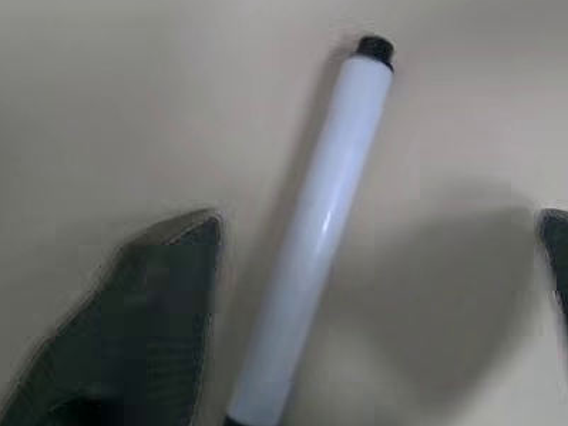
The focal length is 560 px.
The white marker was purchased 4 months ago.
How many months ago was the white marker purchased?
The white marker was purchased 4 months ago.
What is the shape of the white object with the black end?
It is a long, slender cylinder.
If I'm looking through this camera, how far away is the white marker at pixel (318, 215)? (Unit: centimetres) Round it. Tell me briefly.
10 centimeters or so.
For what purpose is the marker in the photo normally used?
It is normally used for writing or drawing.
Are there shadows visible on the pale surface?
Yes, there are.
